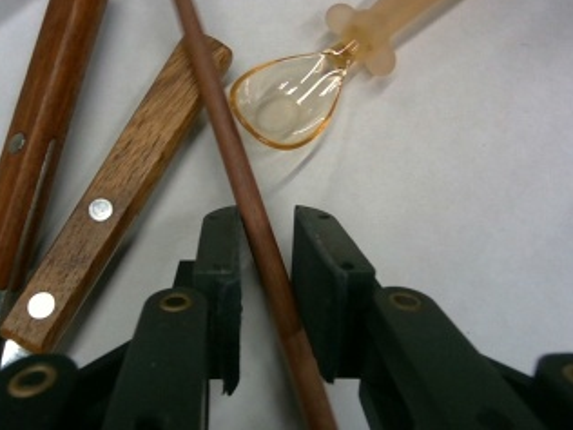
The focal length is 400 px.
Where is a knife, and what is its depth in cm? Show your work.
Position in the image: (62, 282)
Edge pixels: (22, 345), (191, 74)
Size in pixels = √((191 - 22)² + (345 - 74)²) = 319 px
Real size ≈ 8.3 cm
Distance = focal length · real size / size in pixels = 400 · 8.3 / 319 = 10.4 cm
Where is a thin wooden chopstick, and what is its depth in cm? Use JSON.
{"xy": [296, 349], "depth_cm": 8.9}
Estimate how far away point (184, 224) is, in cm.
11.4
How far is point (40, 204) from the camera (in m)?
0.102
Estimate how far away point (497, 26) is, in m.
0.138
